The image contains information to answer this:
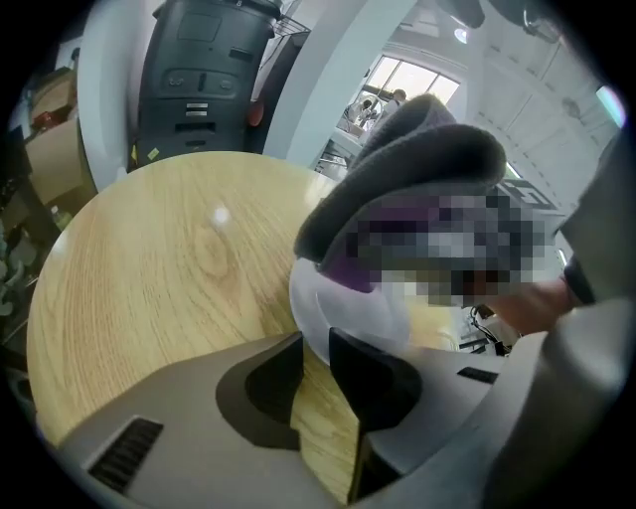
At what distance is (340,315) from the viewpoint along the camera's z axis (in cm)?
11.7

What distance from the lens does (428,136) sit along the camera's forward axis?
0.153 ft

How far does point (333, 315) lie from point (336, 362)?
4.3 centimetres

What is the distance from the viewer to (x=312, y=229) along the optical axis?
101 mm

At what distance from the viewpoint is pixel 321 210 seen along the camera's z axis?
0.094m

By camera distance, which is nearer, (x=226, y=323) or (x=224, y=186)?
(x=226, y=323)

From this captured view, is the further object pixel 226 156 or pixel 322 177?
pixel 322 177

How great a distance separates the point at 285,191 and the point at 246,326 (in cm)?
20.0

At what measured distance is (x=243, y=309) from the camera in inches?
3.97

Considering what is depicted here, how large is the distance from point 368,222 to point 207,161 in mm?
263

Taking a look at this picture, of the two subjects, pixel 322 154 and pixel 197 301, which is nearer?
pixel 197 301

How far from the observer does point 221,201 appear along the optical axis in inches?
6.04

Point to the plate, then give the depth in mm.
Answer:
(347, 309), 123 mm

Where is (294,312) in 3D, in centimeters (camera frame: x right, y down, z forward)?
(-1.8, 4.7, 11.2)

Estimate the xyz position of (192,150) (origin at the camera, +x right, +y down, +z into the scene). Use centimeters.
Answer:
(-61.3, -50.4, 52.1)

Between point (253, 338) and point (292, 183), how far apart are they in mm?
245

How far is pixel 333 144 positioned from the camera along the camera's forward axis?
64.9 centimetres

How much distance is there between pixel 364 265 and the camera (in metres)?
0.101
